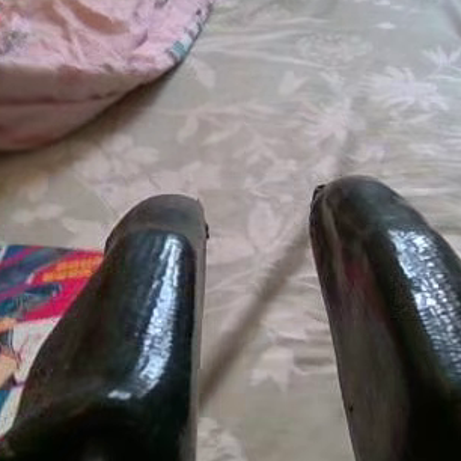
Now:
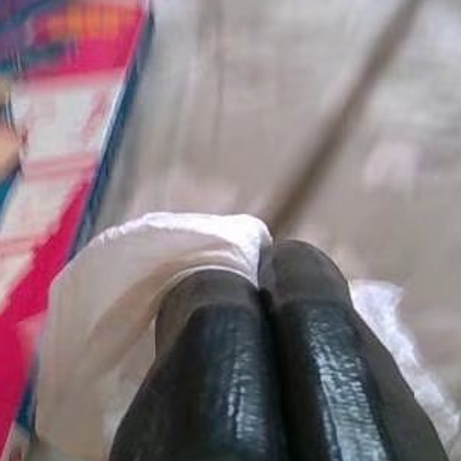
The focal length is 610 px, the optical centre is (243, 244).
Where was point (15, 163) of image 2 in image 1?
[11, 376]
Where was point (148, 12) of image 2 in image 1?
hidden
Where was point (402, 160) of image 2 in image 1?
[284, 360]
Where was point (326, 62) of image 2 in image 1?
[236, 292]
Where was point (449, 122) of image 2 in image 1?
[320, 334]
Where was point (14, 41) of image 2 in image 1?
[18, 283]
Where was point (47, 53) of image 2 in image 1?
[40, 291]
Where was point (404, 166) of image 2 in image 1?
[284, 364]
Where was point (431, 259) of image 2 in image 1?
[292, 438]
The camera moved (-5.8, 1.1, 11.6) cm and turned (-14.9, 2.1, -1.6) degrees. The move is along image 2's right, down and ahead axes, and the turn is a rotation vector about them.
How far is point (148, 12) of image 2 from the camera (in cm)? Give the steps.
Same point in image 1: hidden, so can't triangulate
Depth by eye ≈ 27.6 cm
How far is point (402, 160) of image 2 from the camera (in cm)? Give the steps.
Same point in image 1: (284, 360)
Lens distortion: small
With the camera's turn undone = (284, 360) rotated by (14.9, -2.1, 1.6) degrees = (260, 201)
Disparity in x = 260 - 402 = -142 px
Pixels from centre = 260 - 243 = 17 px
Depth = (focal length × move right - pixels from centre × move ahead) / disparity = (610 × (-5.8) - 17 × 11.6) / (-142) = (-3538 - 197.2) / (-142) = -3735.2 / (-142) = 26.3 cm
